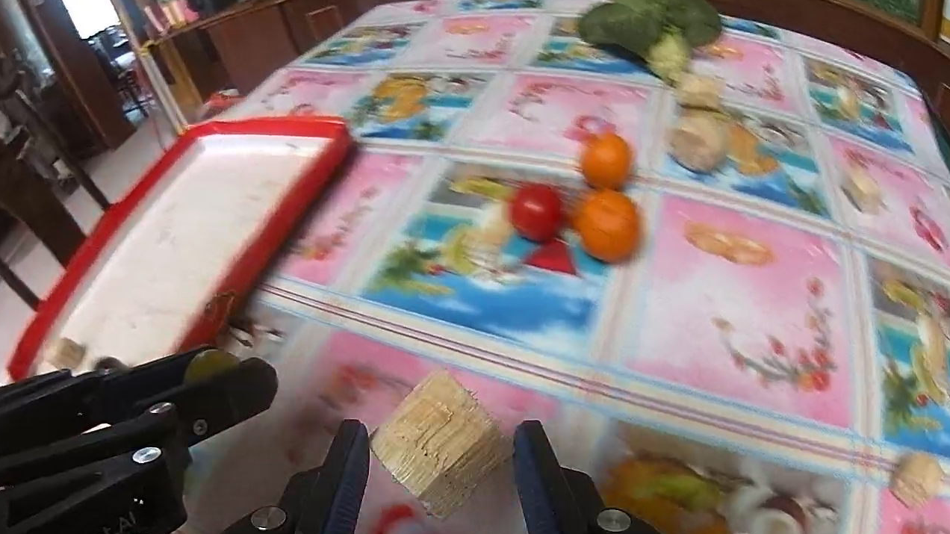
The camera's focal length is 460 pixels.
Operator: Determine the physical width of the red tomato at (535, 211). Roughly is fine.
Robot: About 3 cm across.
Operator: How wide do my fingers need to spread to hold the tan cut block at (443, 454)? Roughly is fine.
Robot: Probably around 3 cm.
Operator: Which is nearer to the camera, would you say: the leafy green vegetable at (651, 15) or the red tomato at (535, 211)?
Robot: Going with the red tomato.
Operator: Say how far the red tomato at (535, 211) is from the tan cut block at (443, 454). Roughly is fine.
Robot: Roughly 15 cm in a straight line.
Operator: How far away does the tan cut block at (443, 454) sit from the point where this was shot? Roughly is fine.
Robot: Approximately 11 cm.
